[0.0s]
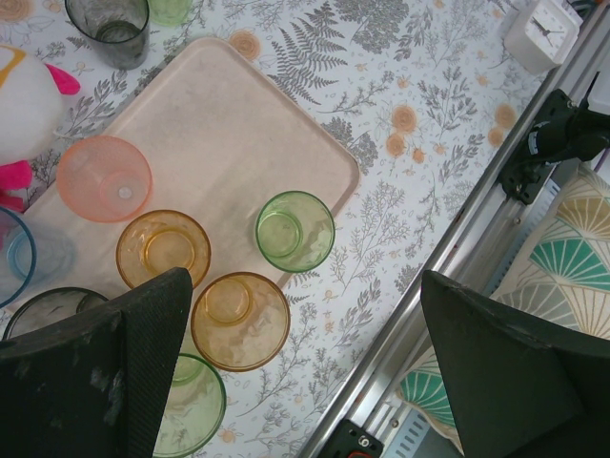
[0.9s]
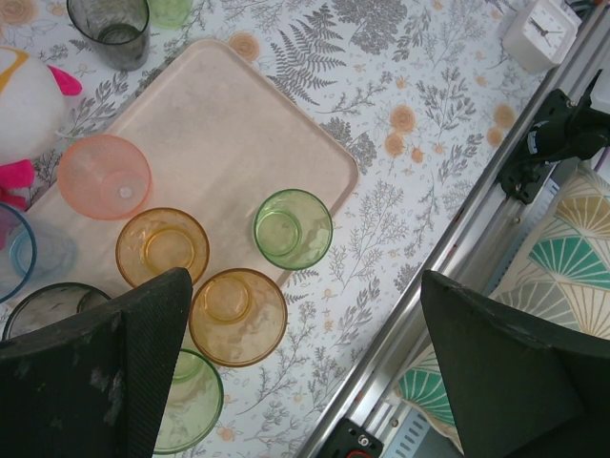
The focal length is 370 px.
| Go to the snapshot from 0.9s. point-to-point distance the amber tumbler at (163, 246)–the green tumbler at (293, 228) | 152 mm |
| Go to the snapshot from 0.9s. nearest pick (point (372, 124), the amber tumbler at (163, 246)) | the amber tumbler at (163, 246) |
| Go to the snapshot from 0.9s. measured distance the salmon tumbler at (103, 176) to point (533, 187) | 600 mm |
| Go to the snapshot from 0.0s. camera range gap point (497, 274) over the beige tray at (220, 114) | 105 mm |
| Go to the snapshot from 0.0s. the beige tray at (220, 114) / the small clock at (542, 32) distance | 512 mm |
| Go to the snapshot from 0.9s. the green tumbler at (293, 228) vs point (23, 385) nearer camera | point (23, 385) |
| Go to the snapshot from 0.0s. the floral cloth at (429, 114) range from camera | 539 mm |
